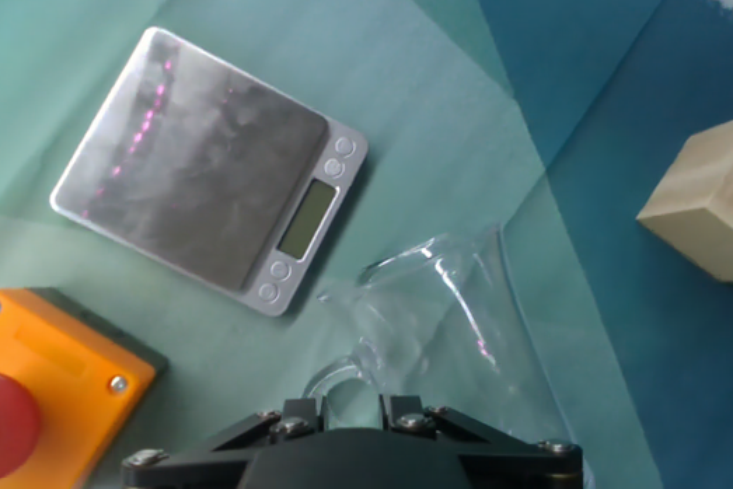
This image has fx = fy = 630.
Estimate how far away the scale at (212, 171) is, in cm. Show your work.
Actual size ≈ 12.4 cm
Opposite edges: (98, 113), (324, 234)
Apparent size = √((324 − 98)² + (234 − 113)²) = 256 px
Depth = focal length × actual size / apparent size = 630 × 12.4 / 256 = 30.5 cm
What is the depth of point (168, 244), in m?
0.31
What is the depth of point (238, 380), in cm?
31.9
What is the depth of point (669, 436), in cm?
33.9
